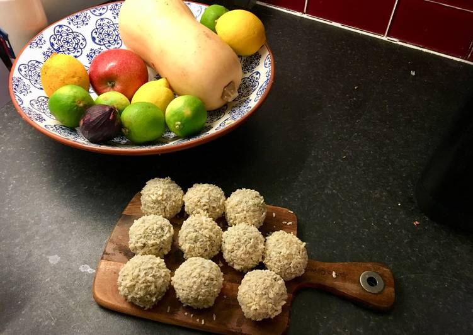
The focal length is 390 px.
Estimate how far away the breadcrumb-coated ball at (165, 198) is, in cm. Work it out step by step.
Opposite edges: (140, 198), (183, 198)
Real size ≈ 6.6 cm
Size in pixels = 183 − 140 = 43 px
Distance = focal length × real size / size in pixels = 390 × 6.6 / 43 = 59.9 cm
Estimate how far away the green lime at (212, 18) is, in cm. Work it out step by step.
Opposite edges: (220, 5), (206, 27)
Real size ≈ 5.5 cm
Size in pixels = √((220 − 206)² + (27 − 5)²) = 26 px
Distance = focal length × real size / size in pixels = 390 × 5.5 / 26 = 82.5 cm
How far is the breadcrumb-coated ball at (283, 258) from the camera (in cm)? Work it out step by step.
Opposite edges: (285, 231), (285, 281)
Real size ≈ 7.0 cm
Size in pixels = 281 − 231 = 50 px
Distance = focal length × real size / size in pixels = 390 × 7.0 / 50 = 54.6 cm
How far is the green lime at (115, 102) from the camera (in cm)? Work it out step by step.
Opposite edges: (99, 95), (127, 105)
Real size ≈ 5.4 cm
Size in pixels = √((127 − 99)² + (105 − 95)²) = 30 px
Distance = focal length × real size / size in pixels = 390 × 5.4 / 30 = 70.2 cm
